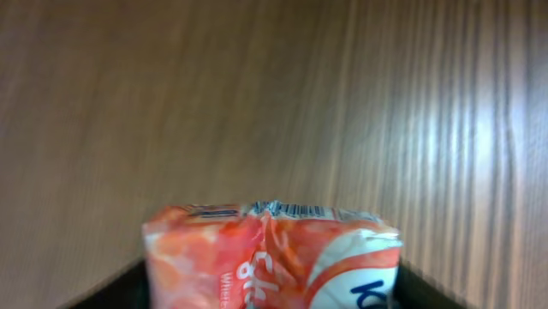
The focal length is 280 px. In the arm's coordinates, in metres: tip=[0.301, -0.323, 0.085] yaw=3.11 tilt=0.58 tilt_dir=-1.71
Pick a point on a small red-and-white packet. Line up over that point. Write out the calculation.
Small red-and-white packet: at (263, 254)
Spot straight below the gripper: (270, 255)
Offset right in the image ≈ -0.003 m
Offset up in the image ≈ 0.006 m
Image right, in the arm's axes = (cos(yaw), sin(yaw)) = (cos(3.11), sin(3.11)) = (-1.000, 0.032)
Image up, in the arm's axes = (-sin(yaw), cos(yaw)) = (-0.032, -1.000)
Move = offset right × image right + offset up × image up = -0.003 × (-1.000, 0.032) + 0.006 × (-0.032, -1.000) = (0.003, -0.006) m
New position = tip + move = (0.301, -0.323) + (0.003, -0.006) = (0.304, -0.329) m
Length of the move = √(0.003² + (-0.006)²) = 0.007 m
Lined up to begin with (within 0.02 m)? 0.007 < 0.02, so yes
